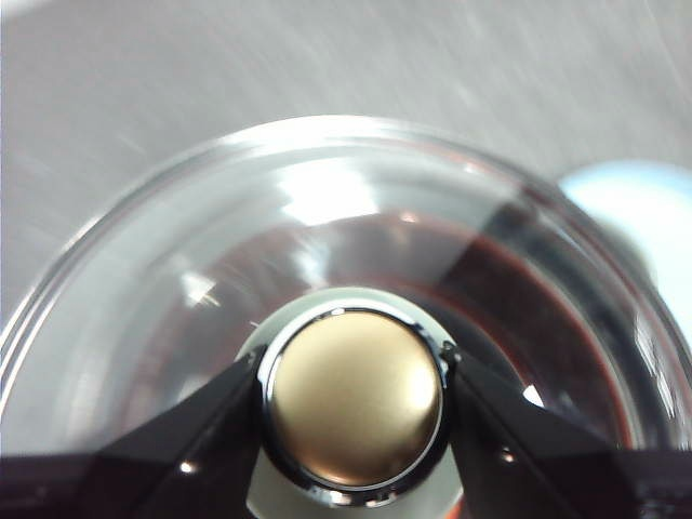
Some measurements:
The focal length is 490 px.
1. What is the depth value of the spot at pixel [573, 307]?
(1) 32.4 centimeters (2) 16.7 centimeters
(2)
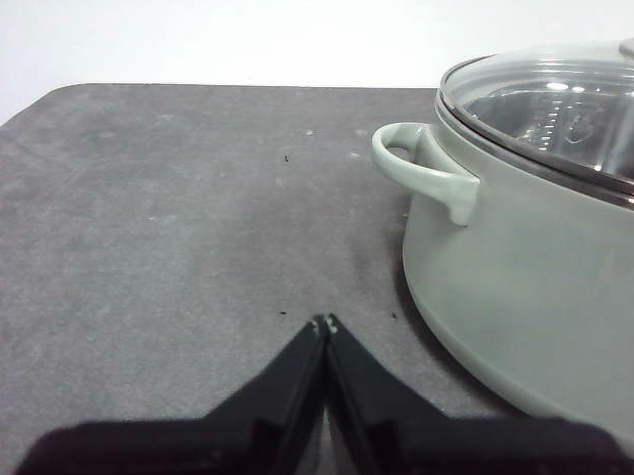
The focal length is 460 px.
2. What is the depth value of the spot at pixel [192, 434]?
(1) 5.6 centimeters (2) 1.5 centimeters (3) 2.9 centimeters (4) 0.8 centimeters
(1)
